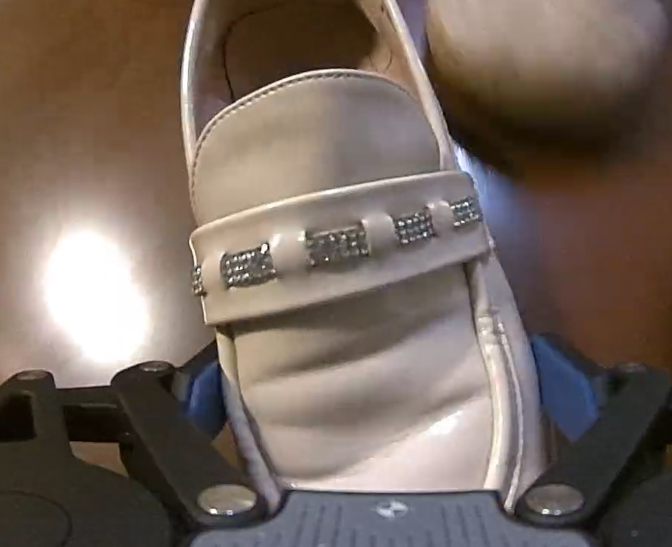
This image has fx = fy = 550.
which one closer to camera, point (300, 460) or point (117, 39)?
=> point (300, 460)
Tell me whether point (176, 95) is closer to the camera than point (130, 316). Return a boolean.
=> false
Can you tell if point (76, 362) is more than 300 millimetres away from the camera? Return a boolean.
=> false
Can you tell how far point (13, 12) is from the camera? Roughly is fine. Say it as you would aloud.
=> three hundred nineteen millimetres
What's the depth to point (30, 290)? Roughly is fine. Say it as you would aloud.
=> two hundred eighteen millimetres
